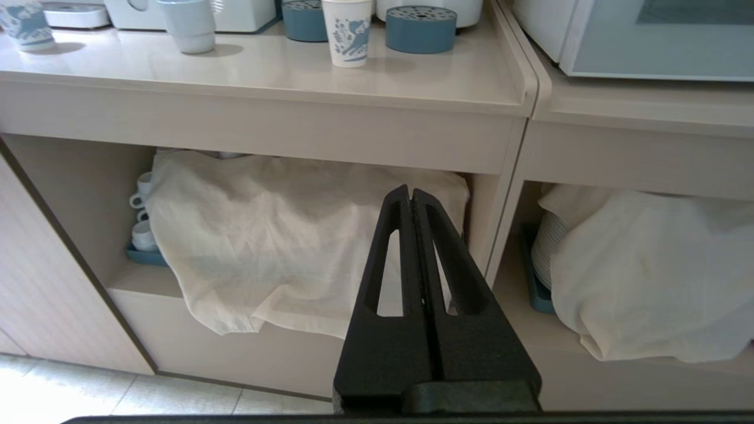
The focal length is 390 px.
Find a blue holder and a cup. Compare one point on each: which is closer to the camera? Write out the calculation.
Blue holder: pixel (420, 25), depth ≈ 61.0 cm
Cup: pixel (341, 28), depth ≈ 53.3 cm
Compare the depths: 53.3 < 61.0
Closer: cup
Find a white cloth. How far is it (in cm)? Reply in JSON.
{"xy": [263, 219], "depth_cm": 80.0}
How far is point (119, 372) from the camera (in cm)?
112.4
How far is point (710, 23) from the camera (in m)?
0.473
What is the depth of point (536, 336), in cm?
79.0
